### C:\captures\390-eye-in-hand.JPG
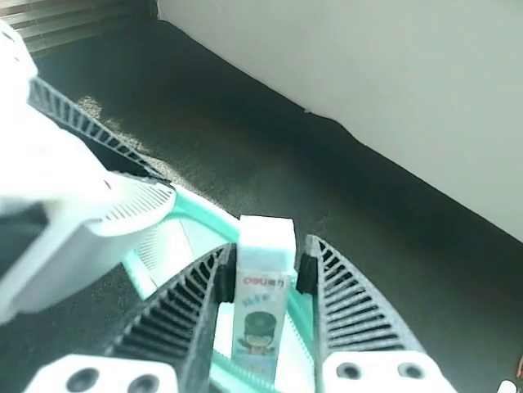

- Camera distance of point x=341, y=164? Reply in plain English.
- The depth is 500 mm.
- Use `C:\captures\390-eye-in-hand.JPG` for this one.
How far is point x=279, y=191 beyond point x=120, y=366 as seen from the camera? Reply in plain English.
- Estimated 393 mm.
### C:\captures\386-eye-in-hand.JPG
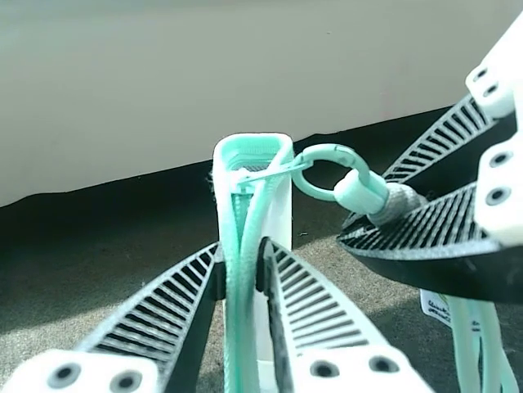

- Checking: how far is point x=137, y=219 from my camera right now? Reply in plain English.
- I'd say 422 mm.
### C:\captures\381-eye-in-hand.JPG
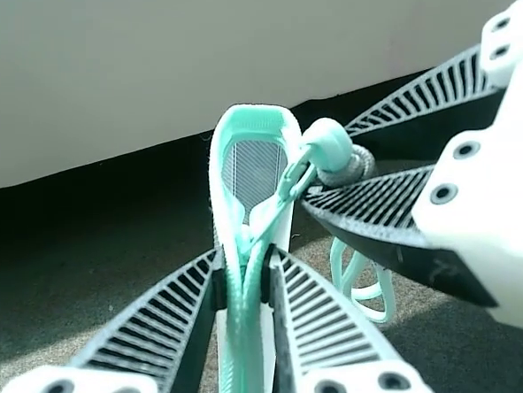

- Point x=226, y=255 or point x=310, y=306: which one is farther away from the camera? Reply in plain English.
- Point x=226, y=255 is more distant.
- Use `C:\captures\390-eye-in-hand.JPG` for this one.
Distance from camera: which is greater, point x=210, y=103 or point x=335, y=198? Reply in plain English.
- I'd go with point x=210, y=103.
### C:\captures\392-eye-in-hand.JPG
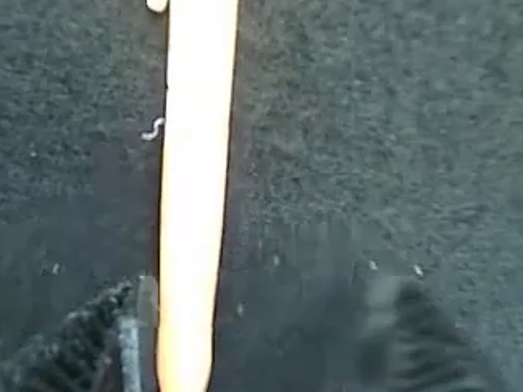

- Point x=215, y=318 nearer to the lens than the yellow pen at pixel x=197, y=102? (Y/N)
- N
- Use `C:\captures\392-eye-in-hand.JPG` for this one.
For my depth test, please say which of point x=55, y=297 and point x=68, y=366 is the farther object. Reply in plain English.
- That would be point x=55, y=297.
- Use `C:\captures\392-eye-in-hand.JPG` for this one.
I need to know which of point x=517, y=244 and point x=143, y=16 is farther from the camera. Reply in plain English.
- The more distant is point x=517, y=244.
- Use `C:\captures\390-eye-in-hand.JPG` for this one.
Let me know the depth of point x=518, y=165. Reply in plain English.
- Estimated at 404 mm.
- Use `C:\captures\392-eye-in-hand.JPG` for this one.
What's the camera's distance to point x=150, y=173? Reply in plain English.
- Somewhere near 141 mm.
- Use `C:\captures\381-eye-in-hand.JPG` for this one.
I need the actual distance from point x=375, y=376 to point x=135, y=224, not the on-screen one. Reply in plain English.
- ~345 mm
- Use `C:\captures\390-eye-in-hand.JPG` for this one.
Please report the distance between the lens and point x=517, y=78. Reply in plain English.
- Looks like 361 mm.
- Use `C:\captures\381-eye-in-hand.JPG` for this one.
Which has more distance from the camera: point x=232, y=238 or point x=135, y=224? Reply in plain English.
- Point x=135, y=224 sits farther back.
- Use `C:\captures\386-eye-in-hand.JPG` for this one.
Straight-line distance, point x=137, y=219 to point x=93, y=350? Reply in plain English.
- Estimated: 354 mm.
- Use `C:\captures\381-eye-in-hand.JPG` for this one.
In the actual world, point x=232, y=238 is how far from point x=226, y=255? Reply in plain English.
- Somewhere around 7 mm.
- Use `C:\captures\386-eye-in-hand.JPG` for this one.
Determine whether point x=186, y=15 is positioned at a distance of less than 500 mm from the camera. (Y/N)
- Y
